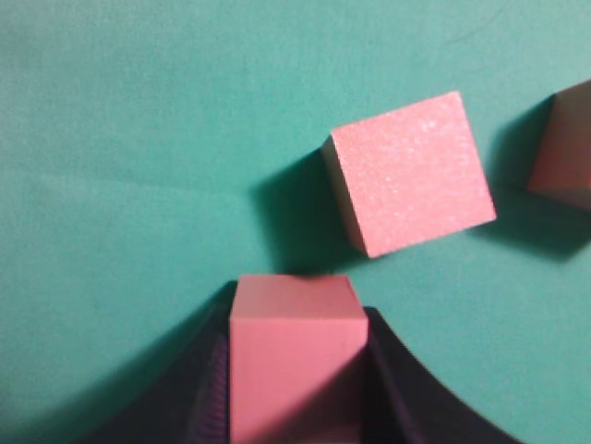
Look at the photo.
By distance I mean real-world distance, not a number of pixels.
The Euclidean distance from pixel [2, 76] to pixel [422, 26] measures 0.124 m.
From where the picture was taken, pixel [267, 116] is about 0.134 m away.
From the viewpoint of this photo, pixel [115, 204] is 0.134 m away.
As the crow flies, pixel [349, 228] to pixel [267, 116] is 0.041 m.
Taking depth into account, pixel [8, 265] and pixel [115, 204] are 0.036 m apart.
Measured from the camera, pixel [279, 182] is 0.134 m away.
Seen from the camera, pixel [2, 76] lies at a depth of 0.134 m.
